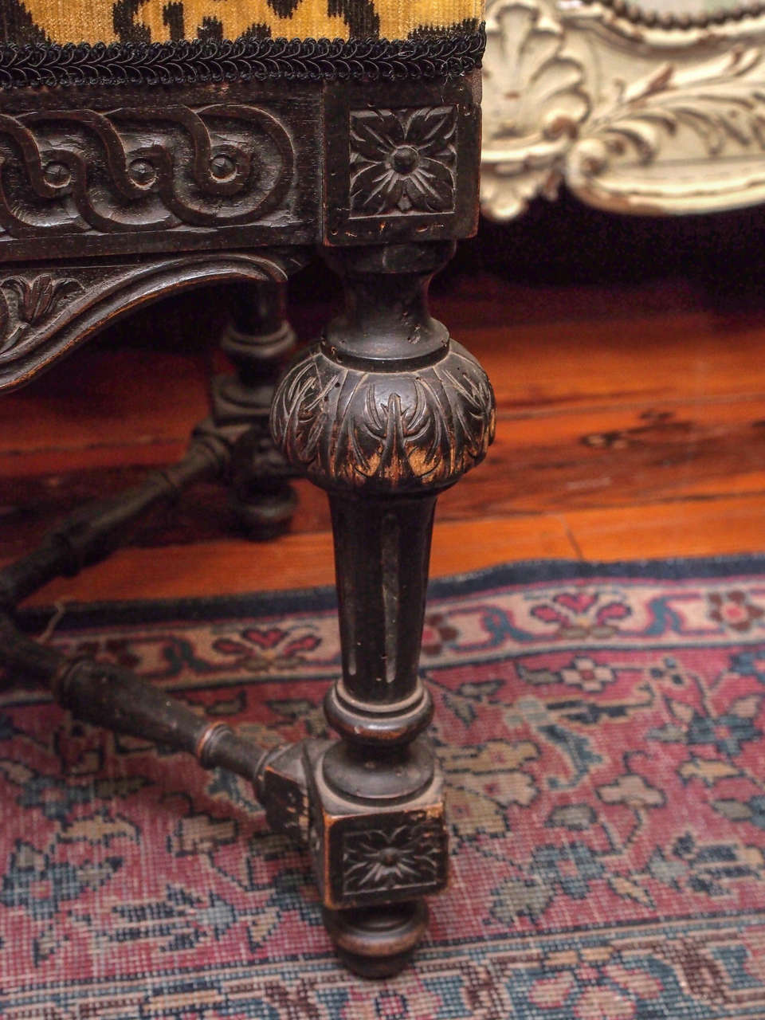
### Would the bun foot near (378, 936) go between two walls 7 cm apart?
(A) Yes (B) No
A

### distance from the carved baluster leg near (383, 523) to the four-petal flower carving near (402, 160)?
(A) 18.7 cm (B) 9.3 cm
A

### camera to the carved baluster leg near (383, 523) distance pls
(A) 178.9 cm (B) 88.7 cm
B

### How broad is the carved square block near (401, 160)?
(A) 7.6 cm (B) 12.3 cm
A

